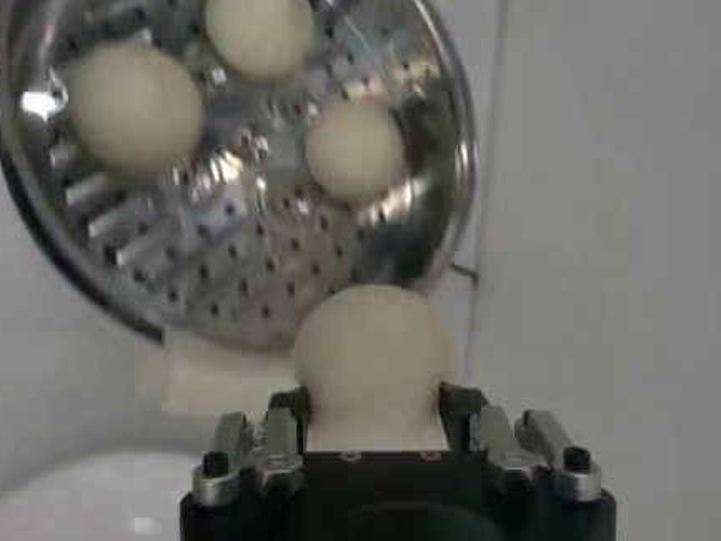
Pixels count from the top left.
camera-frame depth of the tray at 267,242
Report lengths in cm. 38.3 cm
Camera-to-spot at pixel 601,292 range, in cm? 53.8 cm
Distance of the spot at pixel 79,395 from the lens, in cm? 44.4 cm
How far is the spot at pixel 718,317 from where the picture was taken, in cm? 44.4 cm
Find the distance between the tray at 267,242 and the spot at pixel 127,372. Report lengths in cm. 18.9 cm
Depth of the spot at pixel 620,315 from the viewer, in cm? 51.5 cm
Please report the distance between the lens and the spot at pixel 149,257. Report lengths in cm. 34.1 cm
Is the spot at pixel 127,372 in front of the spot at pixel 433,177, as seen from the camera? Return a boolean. false
